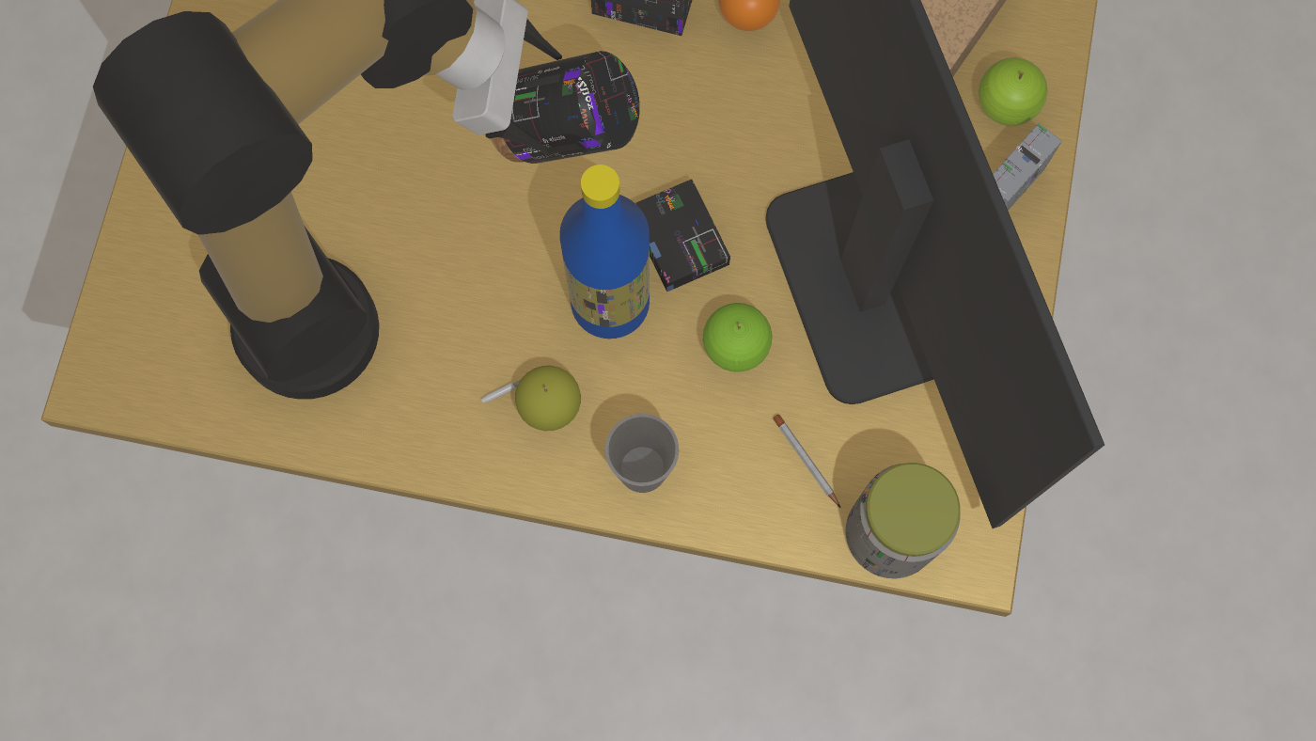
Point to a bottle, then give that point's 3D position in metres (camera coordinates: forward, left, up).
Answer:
[606,257], at (1.300, 0.042, 0.094)

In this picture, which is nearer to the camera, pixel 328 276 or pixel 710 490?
pixel 328 276

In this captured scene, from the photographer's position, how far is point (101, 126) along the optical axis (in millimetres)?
2325

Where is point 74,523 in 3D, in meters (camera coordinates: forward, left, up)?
(2.169, 0.807, -0.211)

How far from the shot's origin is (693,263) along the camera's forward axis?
149.1 centimetres

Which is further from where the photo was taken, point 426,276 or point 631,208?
point 426,276

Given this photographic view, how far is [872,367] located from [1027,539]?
0.789 metres

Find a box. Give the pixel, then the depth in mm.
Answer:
(1026, 164), 1469 mm

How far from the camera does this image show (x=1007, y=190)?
4.797 ft

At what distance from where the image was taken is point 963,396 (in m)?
1.336

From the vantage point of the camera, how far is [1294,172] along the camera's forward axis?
2.312 meters

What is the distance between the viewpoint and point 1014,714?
2.105m

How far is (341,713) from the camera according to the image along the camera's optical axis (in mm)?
2103

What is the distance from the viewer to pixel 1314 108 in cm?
233.9

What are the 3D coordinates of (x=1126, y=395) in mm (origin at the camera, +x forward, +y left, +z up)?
(2222, -664, -35)

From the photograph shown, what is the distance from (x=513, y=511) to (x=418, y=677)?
29.29 inches

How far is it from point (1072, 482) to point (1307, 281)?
1.530ft

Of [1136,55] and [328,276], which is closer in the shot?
[328,276]

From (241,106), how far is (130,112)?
0.076 meters
